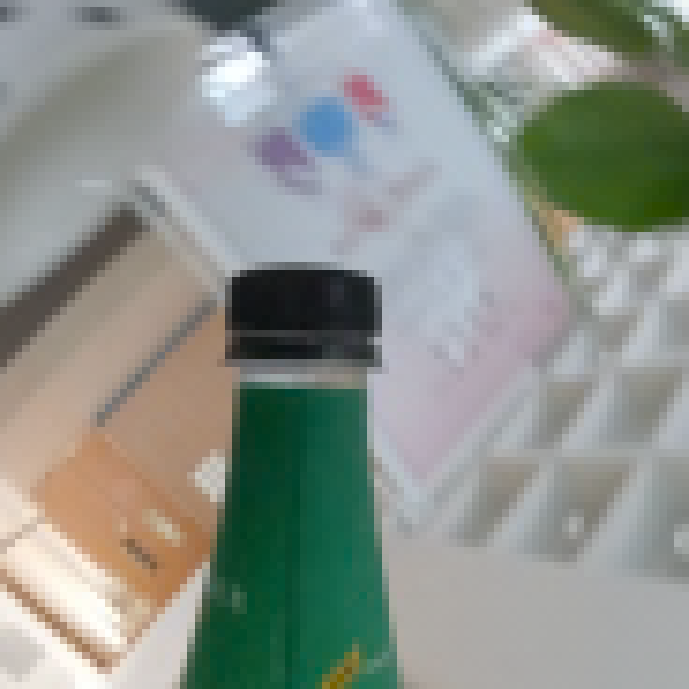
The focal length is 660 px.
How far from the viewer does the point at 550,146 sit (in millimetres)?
611

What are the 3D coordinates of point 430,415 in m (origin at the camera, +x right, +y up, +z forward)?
(0.059, -0.047, 0.444)

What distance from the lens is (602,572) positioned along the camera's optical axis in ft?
11.562

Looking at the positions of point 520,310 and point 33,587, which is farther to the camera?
point 33,587

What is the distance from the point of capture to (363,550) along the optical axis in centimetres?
10.9

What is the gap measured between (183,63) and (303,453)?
0.290ft

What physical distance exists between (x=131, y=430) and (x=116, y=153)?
261.90 inches

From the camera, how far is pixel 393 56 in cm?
39.8

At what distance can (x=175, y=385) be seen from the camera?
661.5cm

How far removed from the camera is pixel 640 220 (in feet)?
2.022

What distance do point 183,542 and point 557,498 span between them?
3942 millimetres

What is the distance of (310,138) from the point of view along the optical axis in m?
0.376

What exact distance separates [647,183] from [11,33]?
2.046ft

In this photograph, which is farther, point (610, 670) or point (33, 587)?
point (33, 587)

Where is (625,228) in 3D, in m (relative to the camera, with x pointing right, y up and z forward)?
(0.286, 0.135, 0.628)

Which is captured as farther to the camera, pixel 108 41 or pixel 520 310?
pixel 520 310

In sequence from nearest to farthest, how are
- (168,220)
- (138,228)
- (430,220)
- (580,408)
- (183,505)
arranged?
(168,220) < (430,220) < (138,228) < (580,408) < (183,505)

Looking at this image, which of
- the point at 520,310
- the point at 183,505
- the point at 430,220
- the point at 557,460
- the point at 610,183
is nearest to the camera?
the point at 430,220

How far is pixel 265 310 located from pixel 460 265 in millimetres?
345

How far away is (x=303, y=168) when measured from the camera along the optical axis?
1.233 ft

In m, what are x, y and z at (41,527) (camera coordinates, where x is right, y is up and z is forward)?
(-3.042, -1.715, 5.885)

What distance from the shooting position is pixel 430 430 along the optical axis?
1.462 feet

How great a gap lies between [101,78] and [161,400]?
6714 mm
